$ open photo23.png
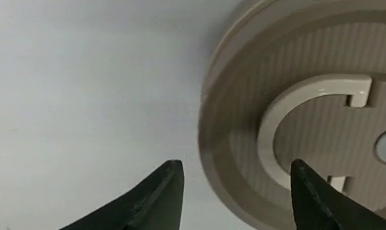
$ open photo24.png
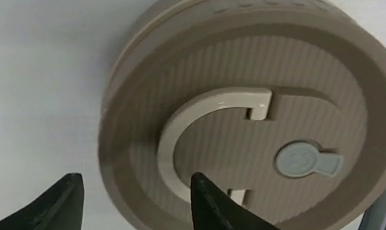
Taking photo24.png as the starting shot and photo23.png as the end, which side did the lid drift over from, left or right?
Left.
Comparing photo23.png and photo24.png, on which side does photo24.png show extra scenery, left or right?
Right.
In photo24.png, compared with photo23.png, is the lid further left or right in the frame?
Left.
